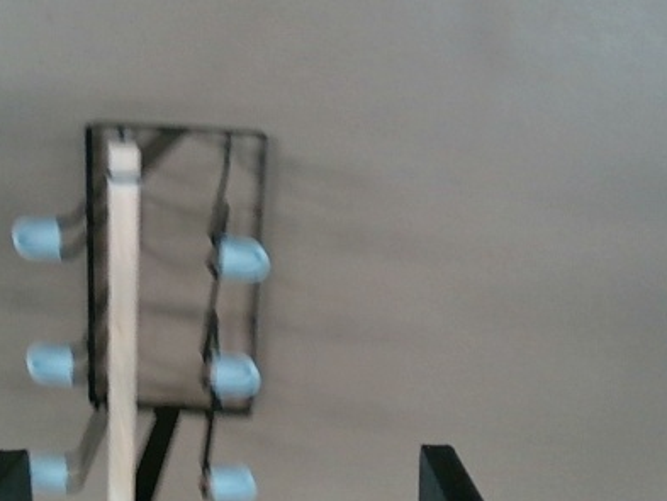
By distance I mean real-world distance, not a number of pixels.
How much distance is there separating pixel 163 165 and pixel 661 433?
17.80 inches

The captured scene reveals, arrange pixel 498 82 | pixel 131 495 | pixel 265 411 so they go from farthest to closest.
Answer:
pixel 265 411
pixel 498 82
pixel 131 495

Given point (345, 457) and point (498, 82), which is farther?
point (345, 457)

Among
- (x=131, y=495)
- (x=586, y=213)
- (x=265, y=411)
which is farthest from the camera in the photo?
(x=265, y=411)

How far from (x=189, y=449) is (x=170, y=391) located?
0.180ft

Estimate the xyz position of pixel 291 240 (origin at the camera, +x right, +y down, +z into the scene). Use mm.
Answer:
(-33, -8, 496)

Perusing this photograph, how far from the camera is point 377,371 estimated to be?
534 mm

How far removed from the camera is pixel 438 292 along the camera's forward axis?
1.696 ft

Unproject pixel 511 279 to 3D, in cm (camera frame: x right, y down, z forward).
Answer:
(13.4, 2.1, 51.7)

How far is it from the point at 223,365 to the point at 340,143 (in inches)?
7.49

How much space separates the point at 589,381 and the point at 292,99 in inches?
12.76

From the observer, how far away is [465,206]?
49.7 cm

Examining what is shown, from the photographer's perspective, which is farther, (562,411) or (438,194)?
(562,411)

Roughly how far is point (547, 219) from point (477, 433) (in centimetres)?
18.5

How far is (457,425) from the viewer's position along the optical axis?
0.554m

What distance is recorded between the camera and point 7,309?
0.500m

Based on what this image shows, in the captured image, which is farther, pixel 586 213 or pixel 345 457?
pixel 345 457

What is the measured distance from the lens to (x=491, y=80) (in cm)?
46.9

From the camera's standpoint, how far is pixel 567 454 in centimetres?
56.8

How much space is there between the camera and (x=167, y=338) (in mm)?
515

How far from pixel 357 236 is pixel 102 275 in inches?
7.79

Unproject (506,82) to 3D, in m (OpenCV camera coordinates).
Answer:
(0.121, -0.119, 0.471)

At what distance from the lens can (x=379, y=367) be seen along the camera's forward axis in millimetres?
534
